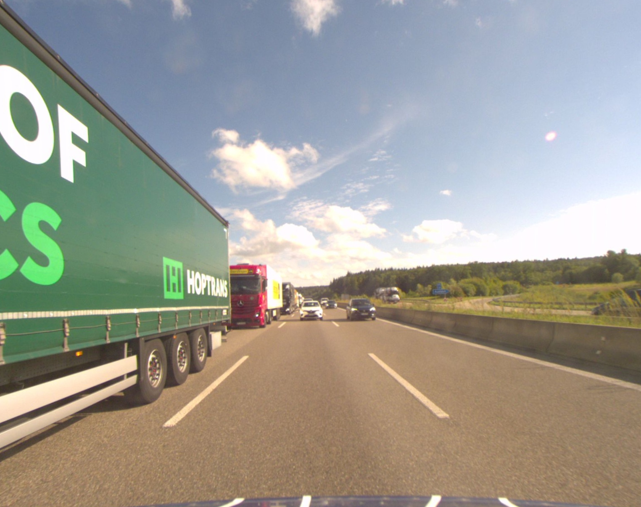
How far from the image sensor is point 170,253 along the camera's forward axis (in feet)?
21.7

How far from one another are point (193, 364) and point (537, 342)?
31.5 feet

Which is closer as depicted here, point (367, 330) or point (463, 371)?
point (463, 371)

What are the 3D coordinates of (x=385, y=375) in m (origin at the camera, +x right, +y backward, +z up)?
(1.40, -8.15, -2.66)

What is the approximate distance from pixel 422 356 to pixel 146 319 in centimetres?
775

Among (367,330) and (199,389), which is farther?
(367,330)

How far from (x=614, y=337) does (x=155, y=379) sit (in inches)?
371

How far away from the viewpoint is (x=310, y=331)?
19.8 metres

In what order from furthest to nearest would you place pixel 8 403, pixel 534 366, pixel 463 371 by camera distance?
pixel 534 366, pixel 463 371, pixel 8 403

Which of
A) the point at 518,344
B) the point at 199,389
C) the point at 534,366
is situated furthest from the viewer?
the point at 518,344

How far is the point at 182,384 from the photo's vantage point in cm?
691

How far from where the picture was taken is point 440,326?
19.2 metres

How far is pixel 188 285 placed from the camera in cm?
756

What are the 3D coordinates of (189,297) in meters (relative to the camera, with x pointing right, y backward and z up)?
(-2.64, -7.50, -0.88)

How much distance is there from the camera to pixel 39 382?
3.93 meters

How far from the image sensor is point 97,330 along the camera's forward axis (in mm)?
4230

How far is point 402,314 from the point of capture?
27.5 metres

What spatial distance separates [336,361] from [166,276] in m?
5.51

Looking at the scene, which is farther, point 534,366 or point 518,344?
point 518,344

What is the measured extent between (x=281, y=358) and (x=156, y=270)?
19.0 feet

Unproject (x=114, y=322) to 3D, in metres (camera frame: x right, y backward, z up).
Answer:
(-2.54, -4.53, -0.84)

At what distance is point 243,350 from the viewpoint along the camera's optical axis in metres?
12.8

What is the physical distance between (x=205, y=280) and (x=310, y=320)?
73.0 feet
